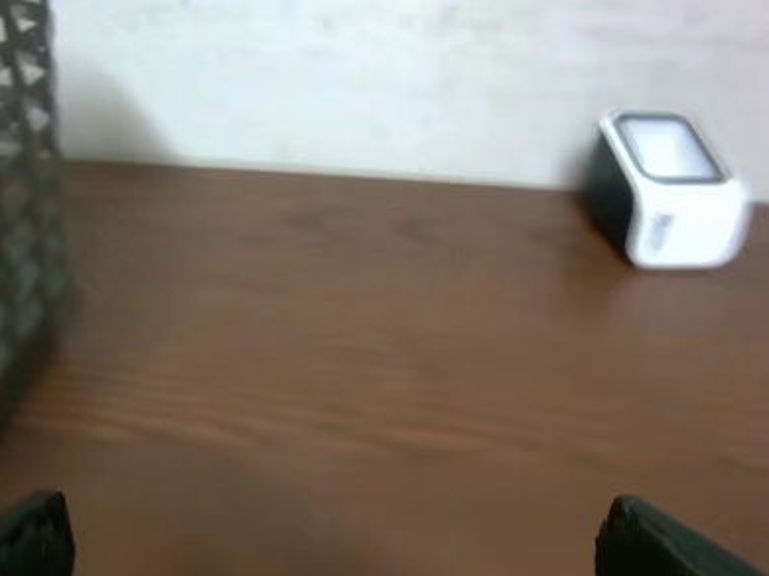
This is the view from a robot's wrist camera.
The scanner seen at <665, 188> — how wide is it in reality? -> 5.0 in.
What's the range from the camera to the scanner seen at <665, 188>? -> 18.3 in.
